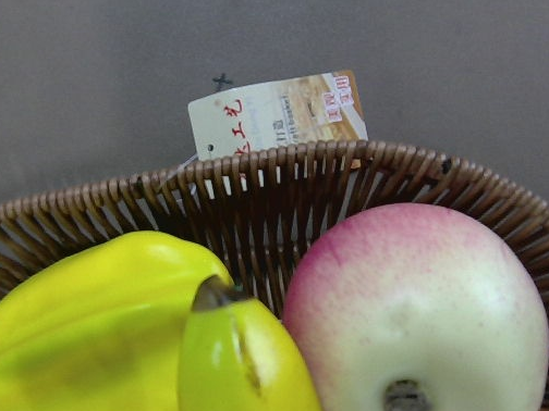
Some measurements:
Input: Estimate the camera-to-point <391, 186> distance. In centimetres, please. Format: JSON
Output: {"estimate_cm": 18.4}
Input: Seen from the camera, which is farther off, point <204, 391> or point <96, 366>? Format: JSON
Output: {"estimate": "point <96, 366>"}
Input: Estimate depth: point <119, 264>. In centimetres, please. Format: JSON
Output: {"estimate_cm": 16.8}
